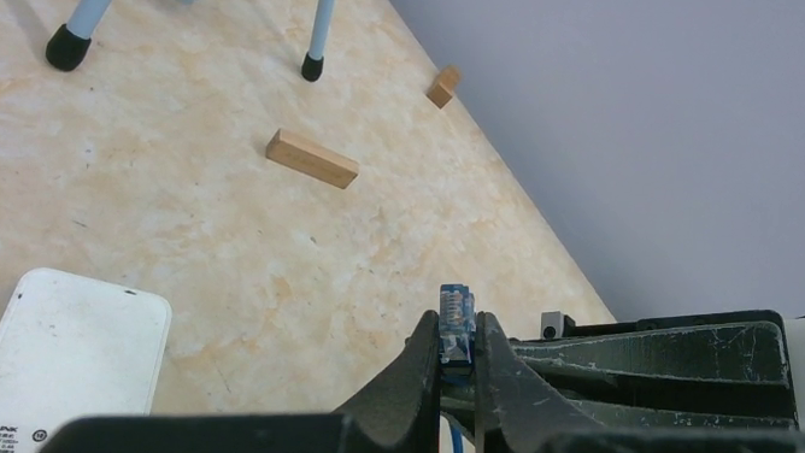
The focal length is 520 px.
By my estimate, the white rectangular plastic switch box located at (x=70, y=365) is 245 mm from the camera.
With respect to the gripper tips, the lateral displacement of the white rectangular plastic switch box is 185 mm left.
